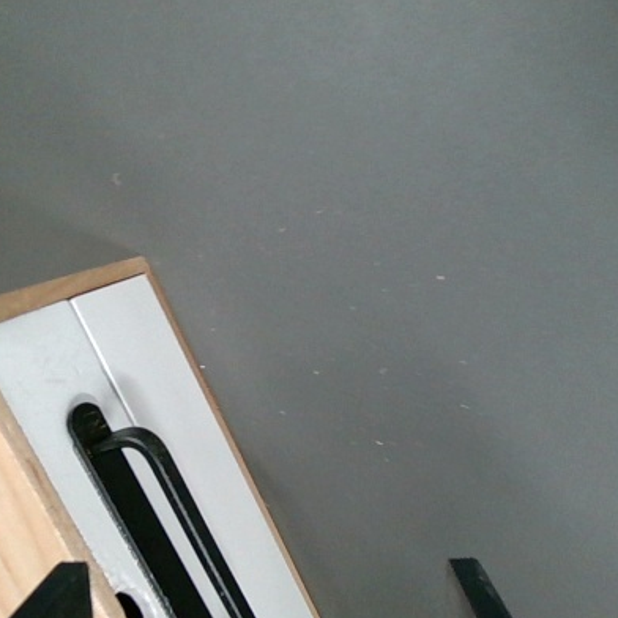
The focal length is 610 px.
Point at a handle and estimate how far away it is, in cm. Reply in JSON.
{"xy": [103, 445], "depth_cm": 30.6}
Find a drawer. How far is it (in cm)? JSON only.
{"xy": [103, 347], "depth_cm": 35.1}
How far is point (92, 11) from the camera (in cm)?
40.2
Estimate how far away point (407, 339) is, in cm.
43.0
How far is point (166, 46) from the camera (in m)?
0.40
